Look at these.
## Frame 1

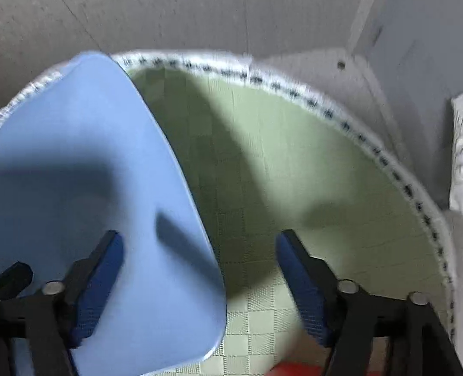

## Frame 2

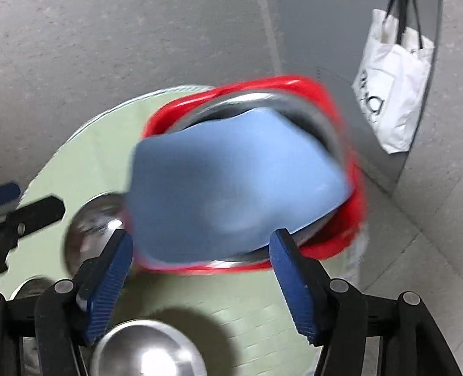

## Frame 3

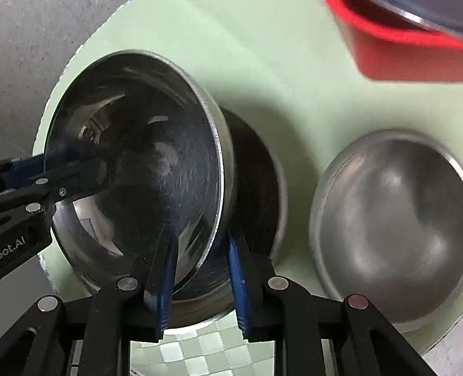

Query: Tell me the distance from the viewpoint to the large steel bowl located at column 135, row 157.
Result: 6.9 inches.
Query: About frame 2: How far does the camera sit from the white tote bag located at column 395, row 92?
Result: 25.7 inches.
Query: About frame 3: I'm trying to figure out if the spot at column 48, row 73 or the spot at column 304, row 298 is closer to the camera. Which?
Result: The spot at column 304, row 298.
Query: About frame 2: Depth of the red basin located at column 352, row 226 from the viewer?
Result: 7.5 inches.
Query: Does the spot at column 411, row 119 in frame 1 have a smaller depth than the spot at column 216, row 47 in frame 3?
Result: No.
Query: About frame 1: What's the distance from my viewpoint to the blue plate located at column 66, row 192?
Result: 6.6 inches.
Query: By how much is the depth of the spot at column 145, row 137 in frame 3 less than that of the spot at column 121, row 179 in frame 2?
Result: 8.4 inches.
